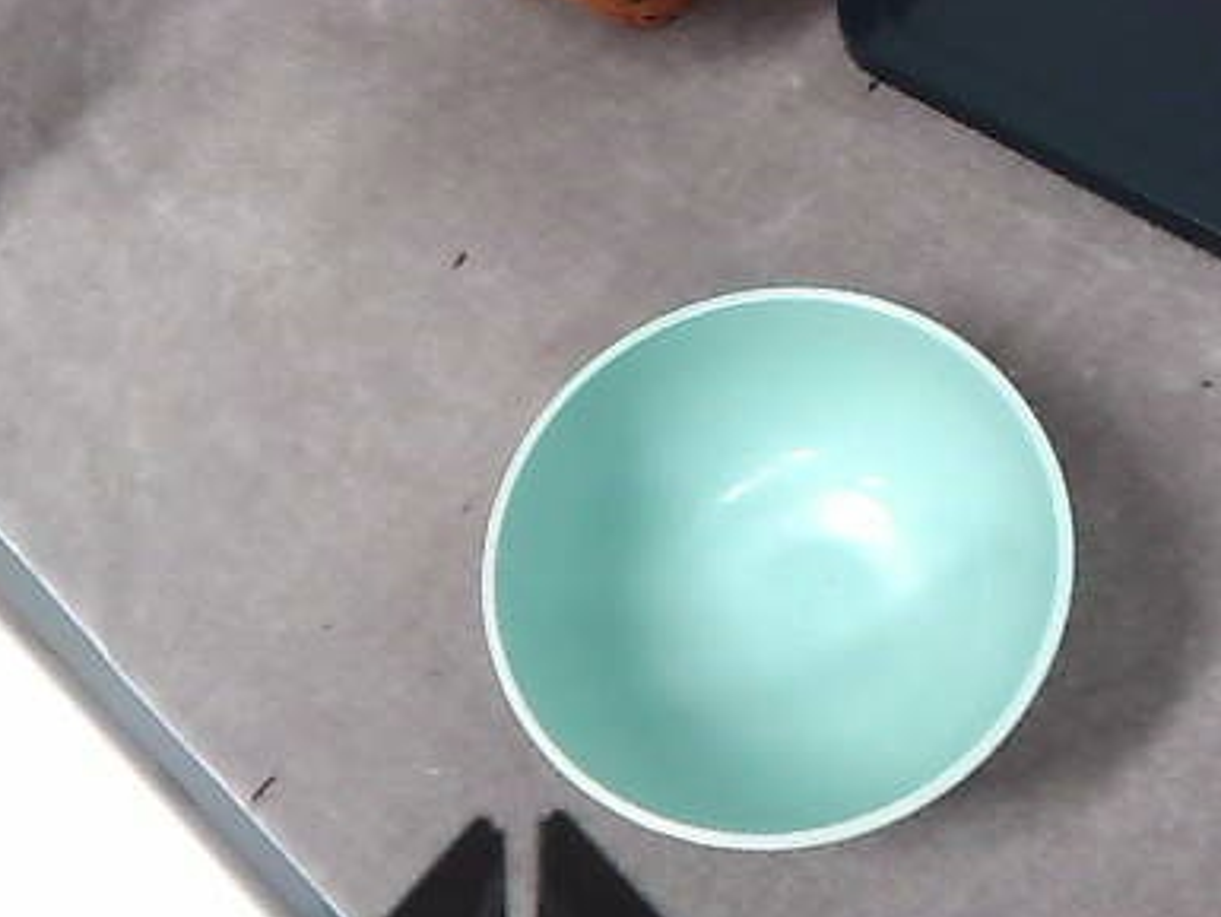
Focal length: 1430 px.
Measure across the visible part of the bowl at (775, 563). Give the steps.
Physical span ≈ 11.8 cm
Edge pixels: (483, 569), (1073, 569)
Apparent span = 1073 - 483 = 590 px
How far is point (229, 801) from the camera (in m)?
0.380
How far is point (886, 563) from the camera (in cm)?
33.0
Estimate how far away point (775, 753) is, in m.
0.317
